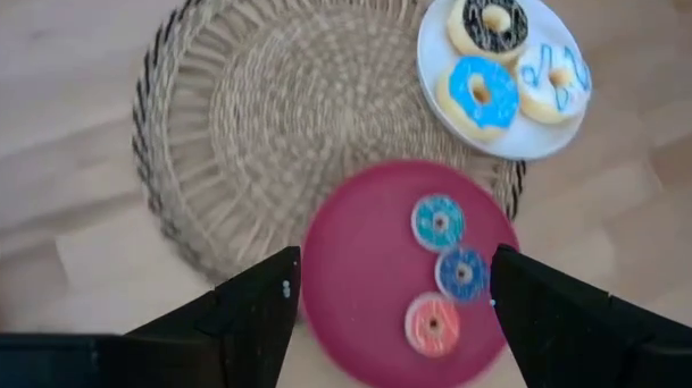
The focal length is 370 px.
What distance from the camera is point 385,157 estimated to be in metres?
0.348

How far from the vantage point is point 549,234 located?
1.224 feet

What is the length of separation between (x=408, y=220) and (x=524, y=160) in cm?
15.1

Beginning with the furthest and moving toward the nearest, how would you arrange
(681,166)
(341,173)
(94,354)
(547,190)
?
1. (681,166)
2. (547,190)
3. (341,173)
4. (94,354)

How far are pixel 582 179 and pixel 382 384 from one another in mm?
302

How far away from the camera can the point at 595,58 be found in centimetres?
43.0

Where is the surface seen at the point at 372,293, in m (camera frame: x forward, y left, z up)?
(0.312, -0.022, -0.085)

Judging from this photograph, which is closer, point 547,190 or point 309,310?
point 309,310

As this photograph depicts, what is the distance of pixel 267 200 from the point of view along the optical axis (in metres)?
0.317

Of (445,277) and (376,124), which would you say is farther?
(376,124)

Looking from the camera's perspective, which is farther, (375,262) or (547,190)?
(547,190)

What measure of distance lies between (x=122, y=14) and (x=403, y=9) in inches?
10.51

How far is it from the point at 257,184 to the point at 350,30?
18.2 cm

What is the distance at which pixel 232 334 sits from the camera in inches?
2.54

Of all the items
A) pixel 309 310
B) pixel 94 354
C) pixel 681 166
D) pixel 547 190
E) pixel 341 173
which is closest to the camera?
pixel 94 354

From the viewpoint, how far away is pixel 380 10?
0.381m

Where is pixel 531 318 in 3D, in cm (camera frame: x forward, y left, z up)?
(7.7, -3.9, -2.7)

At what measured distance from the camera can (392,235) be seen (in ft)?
1.074

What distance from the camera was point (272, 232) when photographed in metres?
0.315

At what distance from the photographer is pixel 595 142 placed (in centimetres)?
40.7

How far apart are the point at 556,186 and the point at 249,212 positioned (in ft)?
1.030

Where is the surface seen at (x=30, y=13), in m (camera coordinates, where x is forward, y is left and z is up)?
(0.307, 0.261, 0.150)

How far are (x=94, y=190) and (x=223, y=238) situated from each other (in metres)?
0.108
